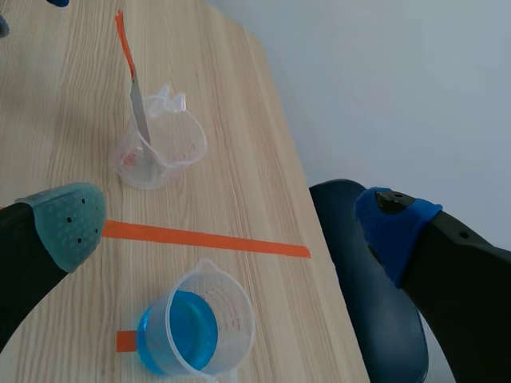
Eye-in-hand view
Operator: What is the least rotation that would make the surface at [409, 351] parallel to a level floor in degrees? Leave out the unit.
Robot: 44
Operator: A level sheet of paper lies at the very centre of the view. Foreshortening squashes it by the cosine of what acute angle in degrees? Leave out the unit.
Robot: 53
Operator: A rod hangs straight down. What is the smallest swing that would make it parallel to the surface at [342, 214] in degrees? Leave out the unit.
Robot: 23
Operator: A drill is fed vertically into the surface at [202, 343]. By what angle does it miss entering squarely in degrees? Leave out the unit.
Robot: 48
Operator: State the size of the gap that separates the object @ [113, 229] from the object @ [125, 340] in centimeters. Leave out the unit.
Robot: 9.6
